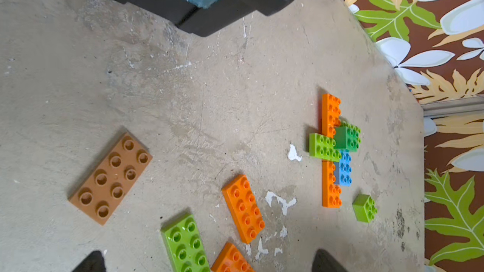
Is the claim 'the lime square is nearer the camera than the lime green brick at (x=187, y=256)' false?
Yes
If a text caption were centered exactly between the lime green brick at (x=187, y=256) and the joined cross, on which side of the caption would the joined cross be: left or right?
Right
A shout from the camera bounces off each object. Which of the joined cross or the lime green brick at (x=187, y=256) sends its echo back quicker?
The lime green brick
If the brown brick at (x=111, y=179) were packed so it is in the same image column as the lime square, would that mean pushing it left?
No
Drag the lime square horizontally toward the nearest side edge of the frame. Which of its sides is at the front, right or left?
Right
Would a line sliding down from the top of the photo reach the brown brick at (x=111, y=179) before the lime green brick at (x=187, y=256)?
Yes
